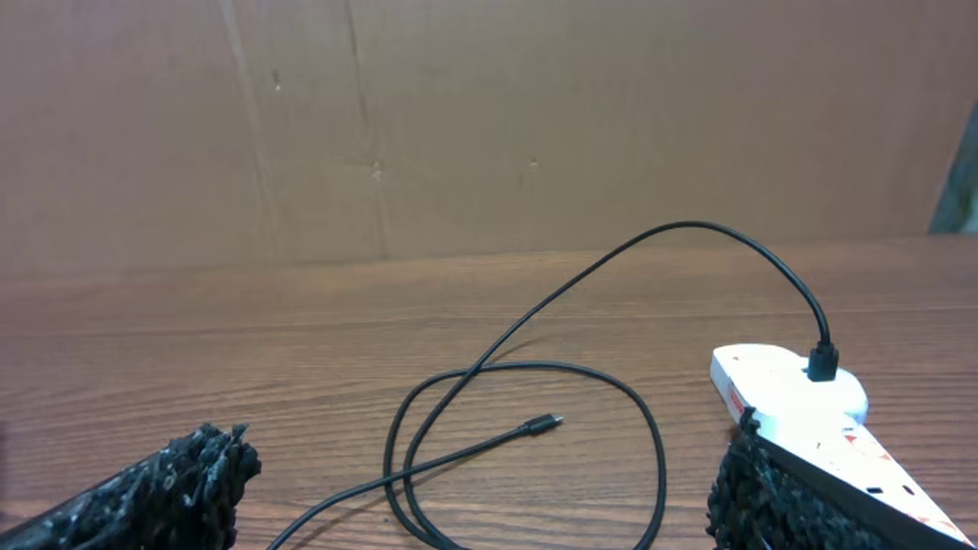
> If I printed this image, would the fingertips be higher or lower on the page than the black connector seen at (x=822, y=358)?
lower
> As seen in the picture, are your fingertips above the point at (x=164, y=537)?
yes
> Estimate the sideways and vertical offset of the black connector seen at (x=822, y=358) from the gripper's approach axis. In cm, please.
right 19.3 centimeters, down 9.1 centimeters
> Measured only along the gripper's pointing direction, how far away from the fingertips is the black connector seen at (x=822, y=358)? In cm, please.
around 16.6 centimeters
